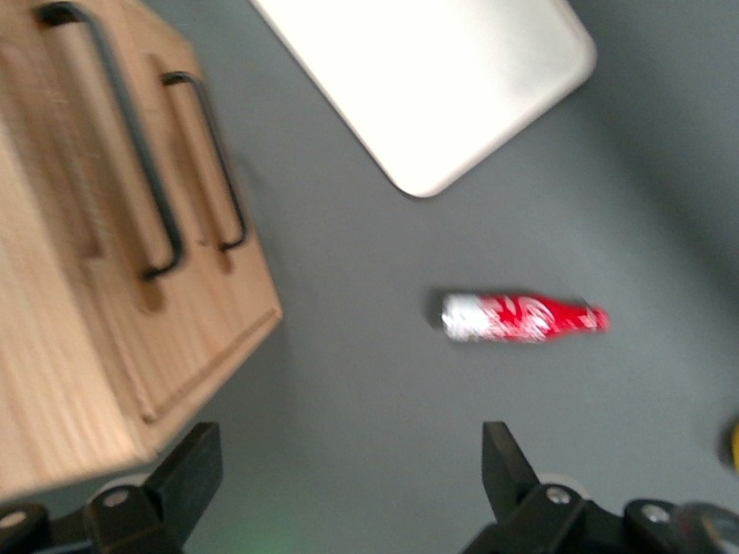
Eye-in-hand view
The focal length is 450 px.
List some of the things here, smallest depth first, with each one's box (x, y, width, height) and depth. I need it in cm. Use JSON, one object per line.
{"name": "wooden cabinet", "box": [0, 0, 282, 497], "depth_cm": 27.7}
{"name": "white rectangular tray", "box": [252, 0, 343, 196], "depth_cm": 51.8}
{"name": "red soda bottle", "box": [442, 293, 168, 50], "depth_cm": 52.3}

